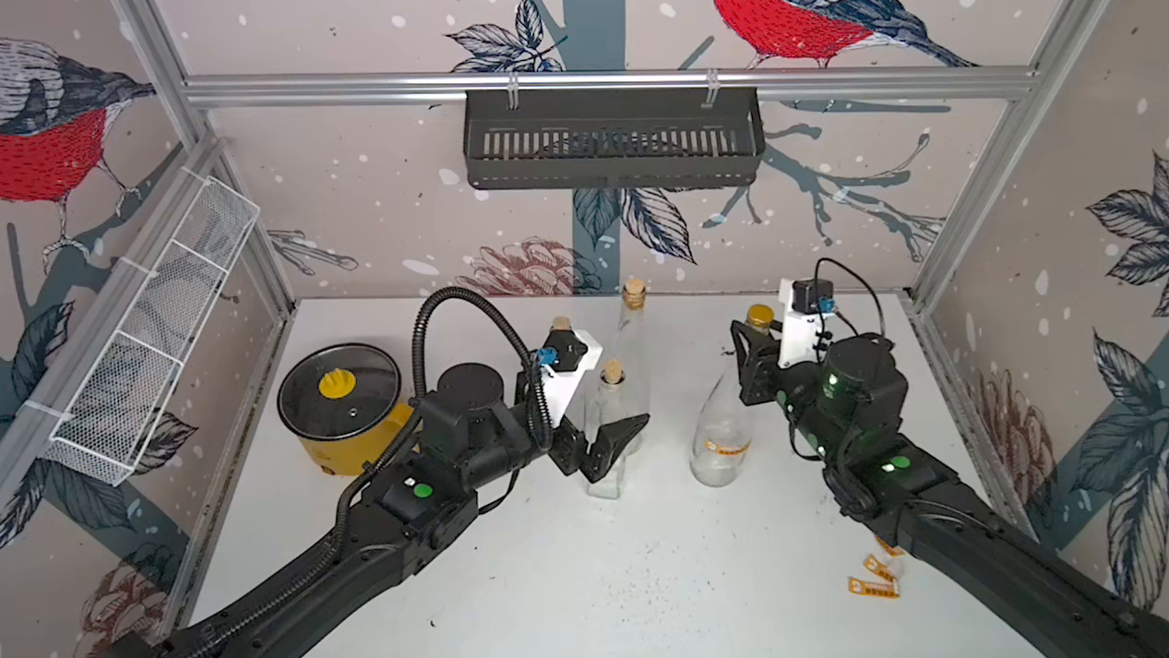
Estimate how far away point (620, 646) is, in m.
0.851
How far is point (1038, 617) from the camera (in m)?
0.471
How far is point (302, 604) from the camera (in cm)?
47.4
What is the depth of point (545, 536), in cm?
94.6
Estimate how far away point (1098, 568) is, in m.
0.856
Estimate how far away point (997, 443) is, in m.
1.063
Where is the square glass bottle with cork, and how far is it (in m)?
(562, 336), 0.608 m
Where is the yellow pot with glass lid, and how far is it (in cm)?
(343, 407), 92.4 cm
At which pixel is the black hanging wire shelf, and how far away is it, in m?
(509, 145), 0.949 m
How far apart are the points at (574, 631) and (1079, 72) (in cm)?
99.6
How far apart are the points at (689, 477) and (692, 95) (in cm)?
54.7
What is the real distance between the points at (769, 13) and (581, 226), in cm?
43.5
